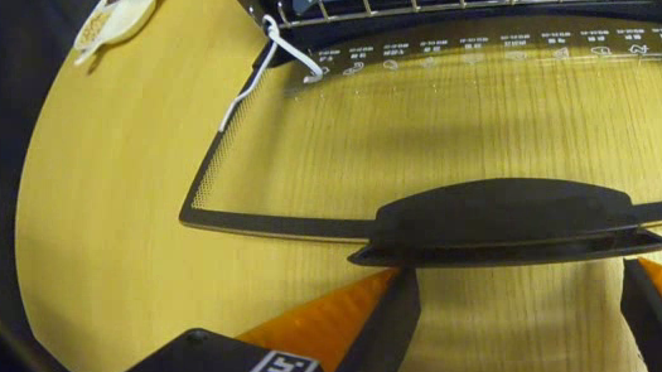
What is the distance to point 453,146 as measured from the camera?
19.4cm

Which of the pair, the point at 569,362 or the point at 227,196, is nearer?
the point at 569,362

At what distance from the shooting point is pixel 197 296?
23.6 cm

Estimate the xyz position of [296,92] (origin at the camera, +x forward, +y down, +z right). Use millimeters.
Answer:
(249, -62, -23)

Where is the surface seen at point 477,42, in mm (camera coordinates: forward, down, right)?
(205, -91, 78)

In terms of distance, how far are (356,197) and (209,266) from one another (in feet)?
0.35

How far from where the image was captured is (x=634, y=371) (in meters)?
0.13

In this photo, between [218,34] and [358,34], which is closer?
[358,34]

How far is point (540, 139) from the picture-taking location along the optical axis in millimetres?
175

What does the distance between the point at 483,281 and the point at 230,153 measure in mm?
168

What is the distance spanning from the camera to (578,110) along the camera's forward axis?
170mm

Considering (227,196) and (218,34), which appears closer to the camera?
(227,196)

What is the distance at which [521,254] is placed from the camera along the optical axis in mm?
136

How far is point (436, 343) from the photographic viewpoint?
0.17 meters

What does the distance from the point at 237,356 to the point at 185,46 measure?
1.011 feet

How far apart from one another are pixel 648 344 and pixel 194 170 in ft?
0.85

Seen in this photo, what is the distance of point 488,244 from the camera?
13.9cm

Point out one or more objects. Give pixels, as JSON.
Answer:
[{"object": "tabletop", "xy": [116, 228]}, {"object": "glass door", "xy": [506, 119]}]
